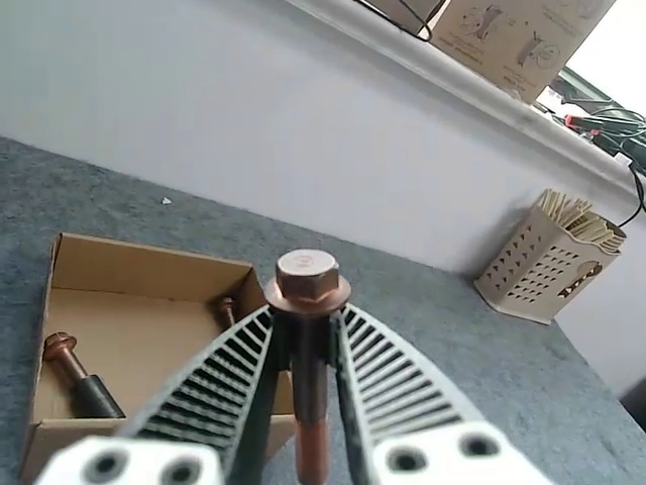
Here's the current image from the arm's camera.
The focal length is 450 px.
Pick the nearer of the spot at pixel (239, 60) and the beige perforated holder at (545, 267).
Closer: the spot at pixel (239, 60)
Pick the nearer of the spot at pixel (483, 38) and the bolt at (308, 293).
Closer: the bolt at (308, 293)
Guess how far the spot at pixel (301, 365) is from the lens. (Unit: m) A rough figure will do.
I'd say 0.12 m.
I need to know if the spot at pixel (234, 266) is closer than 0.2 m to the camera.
no
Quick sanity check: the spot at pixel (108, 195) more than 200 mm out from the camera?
yes
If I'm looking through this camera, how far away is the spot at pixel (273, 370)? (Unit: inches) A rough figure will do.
Close to 4 in.
